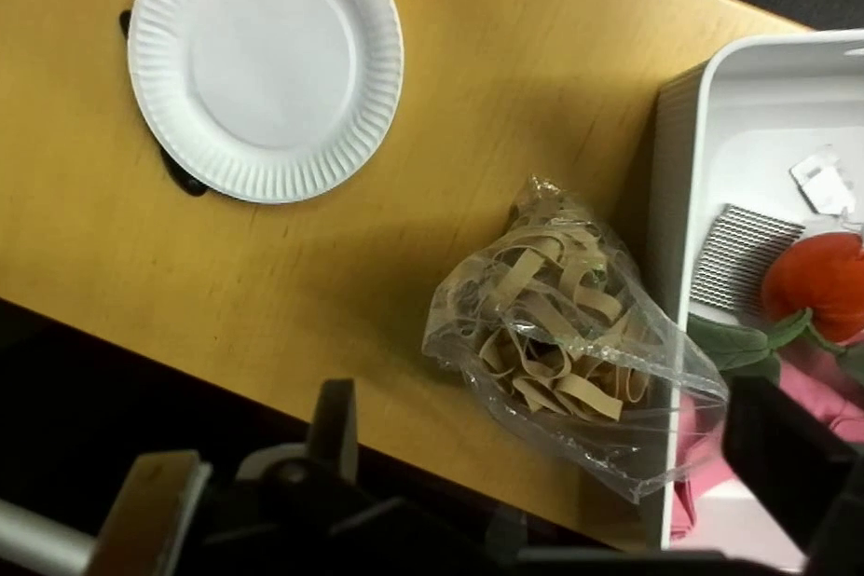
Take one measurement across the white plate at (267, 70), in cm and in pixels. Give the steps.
Real size ≈ 21.4 cm
Opposite edges: (137, 98), (397, 98)
Size in pixels = 397 - 137 = 260 px
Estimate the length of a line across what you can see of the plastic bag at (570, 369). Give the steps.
Real size ≈ 12.2 cm
Opposite edges: (513, 432), (644, 291)
Size in pixels = √((644 - 513)² + (432 - 291)²) = 192 px
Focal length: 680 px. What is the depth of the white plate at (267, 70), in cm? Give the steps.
Depth = focal length × real size / size in pixels = 680 × 21.4 / 260 = 56.0 cm
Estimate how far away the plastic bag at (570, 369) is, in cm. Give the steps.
Depth = focal length × real size / size in pixels = 680 × 12.2 / 192 = 43.2 cm
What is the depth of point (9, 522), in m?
0.541
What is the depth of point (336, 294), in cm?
60.4
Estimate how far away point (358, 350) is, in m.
0.617
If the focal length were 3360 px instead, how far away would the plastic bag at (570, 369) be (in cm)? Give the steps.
Depth = focal length × real size / size in pixels = 3360 × 12.2 / 192 = 213.5 cm
